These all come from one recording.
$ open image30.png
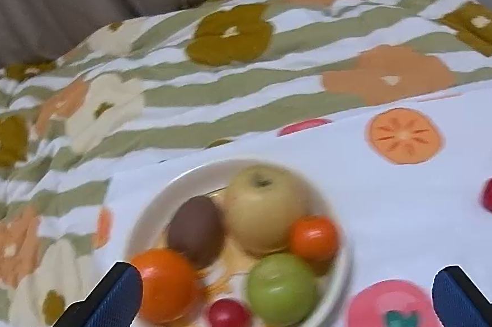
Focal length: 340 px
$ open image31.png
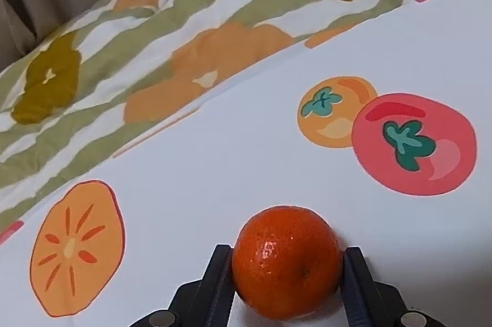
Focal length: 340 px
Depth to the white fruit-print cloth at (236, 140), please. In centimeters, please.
18

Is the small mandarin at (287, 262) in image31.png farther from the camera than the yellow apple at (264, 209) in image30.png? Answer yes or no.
no

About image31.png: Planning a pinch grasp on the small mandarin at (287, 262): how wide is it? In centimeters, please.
4

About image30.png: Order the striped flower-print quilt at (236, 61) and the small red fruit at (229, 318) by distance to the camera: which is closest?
small red fruit

